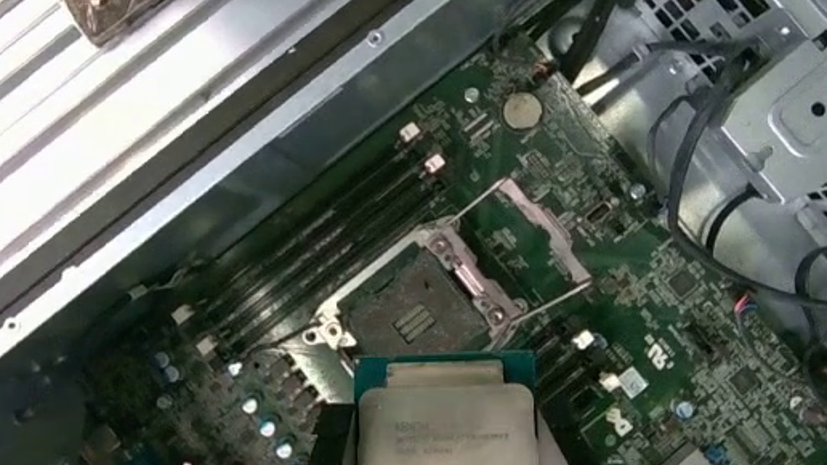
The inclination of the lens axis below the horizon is 88°.
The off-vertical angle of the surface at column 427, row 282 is 87°.
